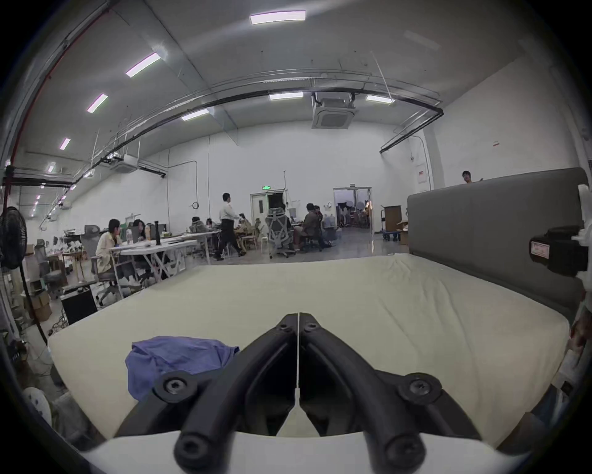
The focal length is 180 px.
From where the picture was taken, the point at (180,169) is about 23 feet away.
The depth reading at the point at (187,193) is 23 feet.
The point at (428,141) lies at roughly 18 feet from the camera.
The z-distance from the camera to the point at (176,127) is 18 feet.
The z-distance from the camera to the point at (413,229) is 4 feet.
